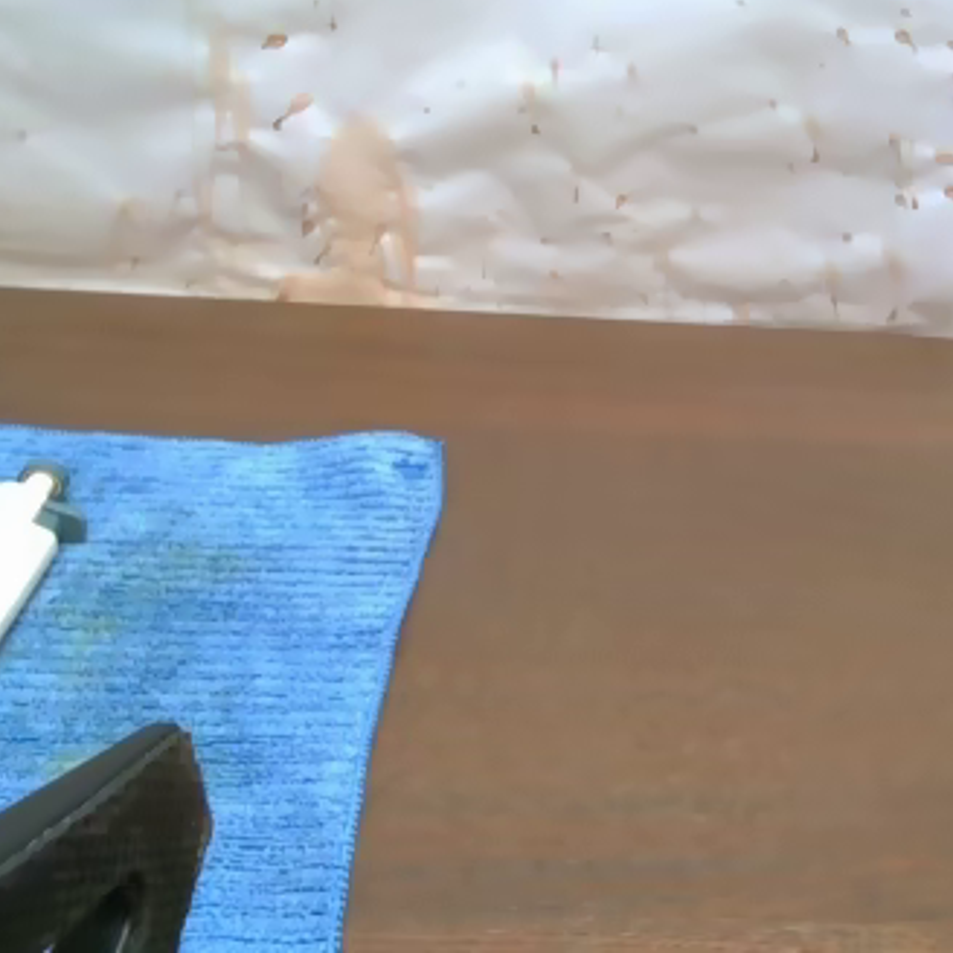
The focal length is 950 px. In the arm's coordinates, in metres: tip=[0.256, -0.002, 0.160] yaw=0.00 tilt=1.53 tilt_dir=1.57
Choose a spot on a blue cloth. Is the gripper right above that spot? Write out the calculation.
Blue cloth: at (213, 620)
Spot straight below the gripper: below the image
Error right in the image ~ -0.139 m
Error up in the image ~ 0.192 m
Image right, in the arm's axes = (cos(yaw), sin(yaw)) = (cos(0.00), sin(0.00)) = (1.000, 0.000)
Image up, in the arm's axes = (-sin(yaw), cos(yaw)) = (0.000, 1.000)
Move = error right * image right + error up * image up = -0.139 * (1.000, 0.000) + 0.192 * (0.000, 1.000) = (-0.139, 0.192) m
Goal = tip + move = (0.256, -0.002) + (-0.139, 0.192) = (0.117, 0.190) m
Length of the move = sqrt((-0.139)**2 + 0.192**2) = 0.237 m
Lined up (within 0.02 m)? 0.237 >= 0.02, so no
